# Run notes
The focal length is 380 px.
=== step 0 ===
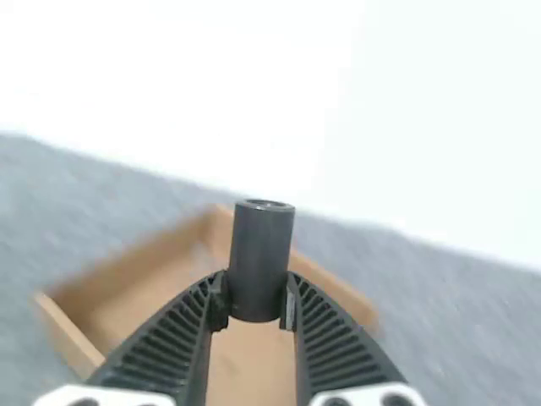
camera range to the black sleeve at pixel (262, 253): 114 mm
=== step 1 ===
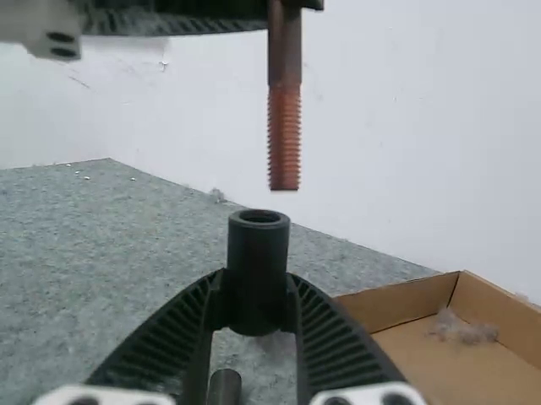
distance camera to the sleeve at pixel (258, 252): 115 mm
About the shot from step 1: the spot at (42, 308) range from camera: 312 mm
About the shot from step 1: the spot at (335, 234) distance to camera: 529 mm
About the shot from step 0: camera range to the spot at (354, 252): 434 mm
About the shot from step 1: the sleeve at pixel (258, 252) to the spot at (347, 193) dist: 407 mm
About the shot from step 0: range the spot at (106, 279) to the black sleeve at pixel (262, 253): 211 mm
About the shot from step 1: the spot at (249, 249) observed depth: 115 mm
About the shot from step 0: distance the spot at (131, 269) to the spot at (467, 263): 379 mm
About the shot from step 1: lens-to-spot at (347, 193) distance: 507 mm
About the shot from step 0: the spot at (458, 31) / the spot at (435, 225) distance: 225 mm
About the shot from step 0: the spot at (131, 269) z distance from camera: 303 mm
